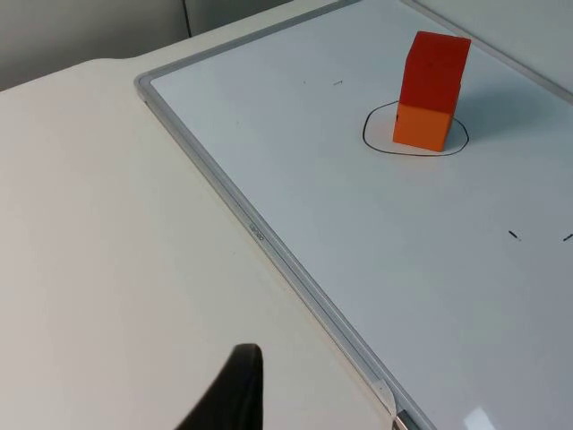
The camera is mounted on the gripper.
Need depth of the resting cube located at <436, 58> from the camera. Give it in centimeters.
49.2 centimeters
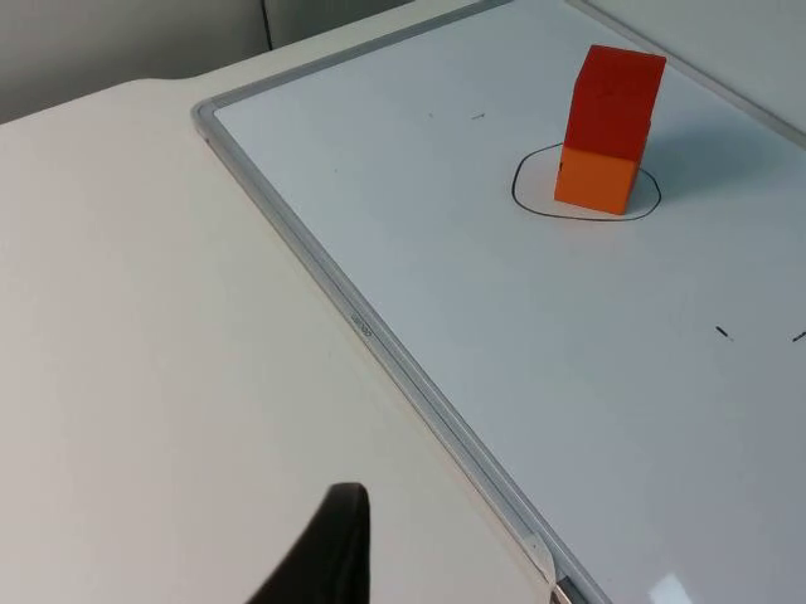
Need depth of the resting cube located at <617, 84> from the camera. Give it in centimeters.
49.2 centimeters
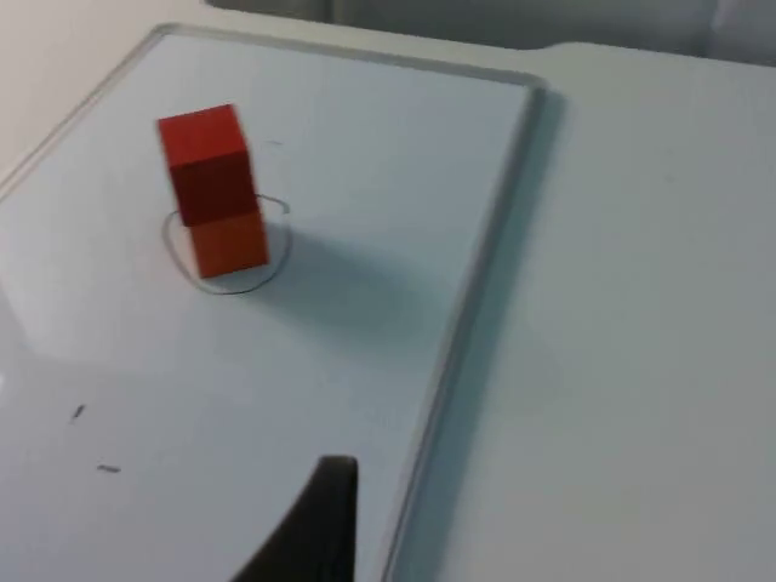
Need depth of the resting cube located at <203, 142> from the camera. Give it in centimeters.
45.1 centimeters
